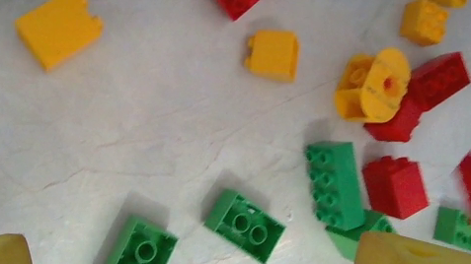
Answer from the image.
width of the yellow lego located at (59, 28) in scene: 0.039 m
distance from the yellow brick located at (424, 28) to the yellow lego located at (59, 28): 0.303 m
